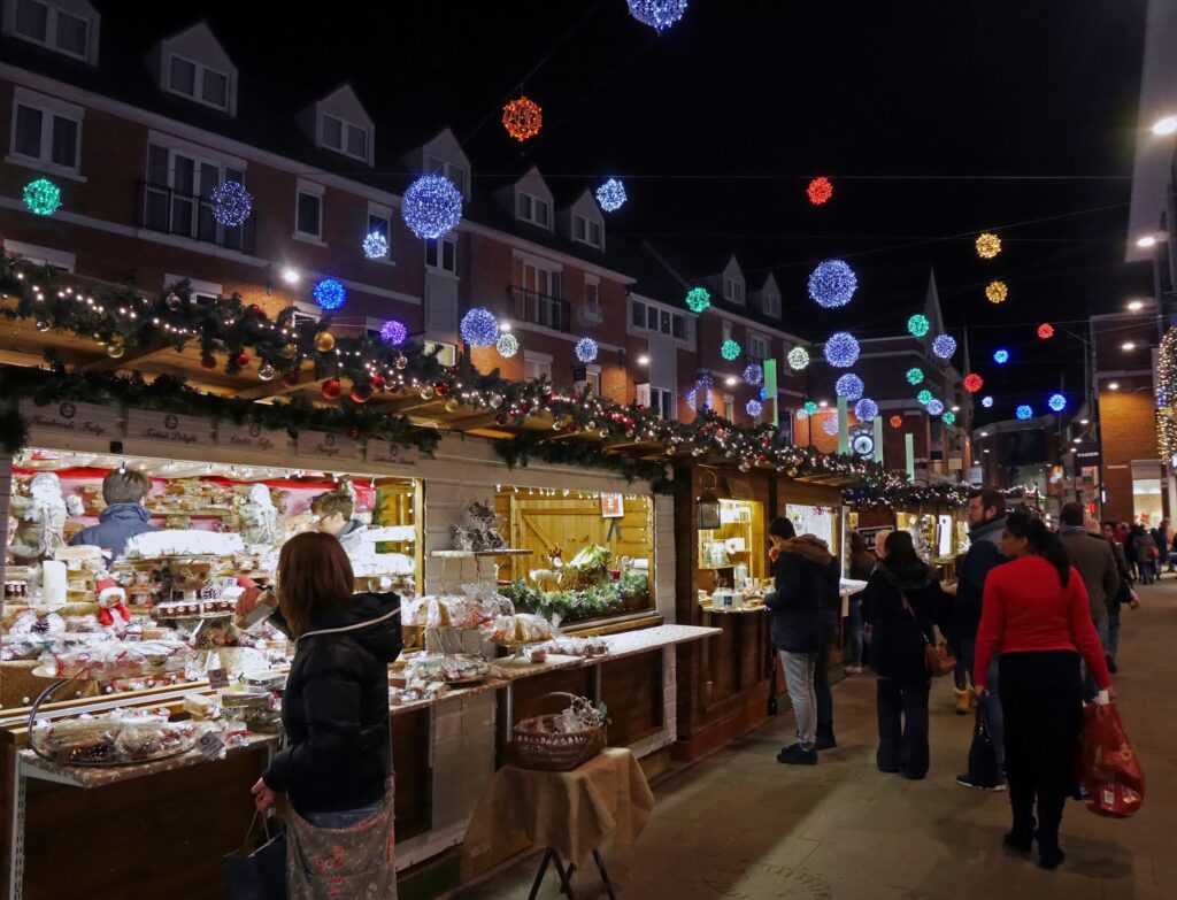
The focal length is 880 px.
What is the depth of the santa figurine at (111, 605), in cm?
428.5
